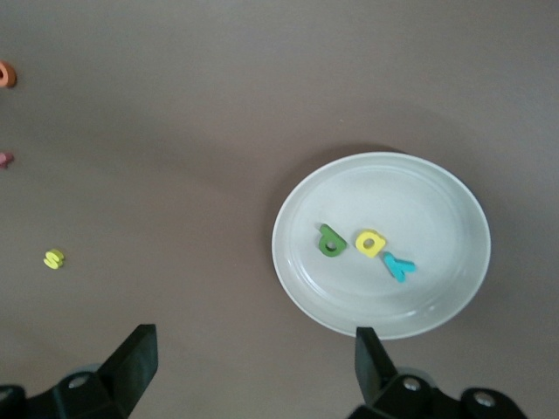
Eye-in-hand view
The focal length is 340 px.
Depth aside, aligning with the beige plate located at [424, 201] needs a move of 14 centimetres to the right and 5 centimetres up.
Depth-wise, along the approach, the green letter located at [331, 240] lies in front of the fingers by 18 centimetres.
Getting the TCP in line with the yellow letter located at [369, 242] takes 10 centimetres to the right and 1 centimetre up.
Ignoring sideways offset, the beige plate is ahead of the fingertips along the gripper's pointing direction by 15 centimetres.
To line the gripper up with the green letter located at [331, 240], it should move 6 centimetres to the right and 1 centimetre up.
